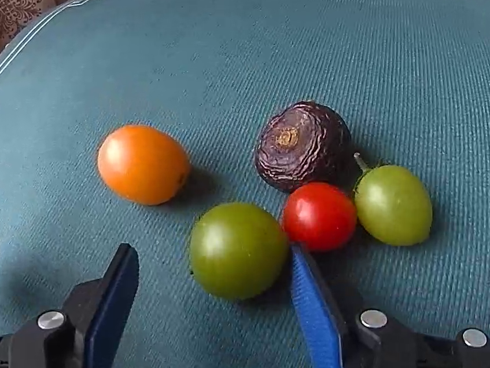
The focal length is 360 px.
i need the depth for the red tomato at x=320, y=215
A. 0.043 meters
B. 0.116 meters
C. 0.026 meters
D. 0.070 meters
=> B.
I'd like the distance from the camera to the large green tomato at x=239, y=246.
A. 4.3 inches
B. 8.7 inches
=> A.
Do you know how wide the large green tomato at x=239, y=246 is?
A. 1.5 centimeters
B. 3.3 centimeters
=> B.
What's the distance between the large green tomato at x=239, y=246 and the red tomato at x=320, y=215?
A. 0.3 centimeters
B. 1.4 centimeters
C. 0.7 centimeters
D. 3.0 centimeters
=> D.
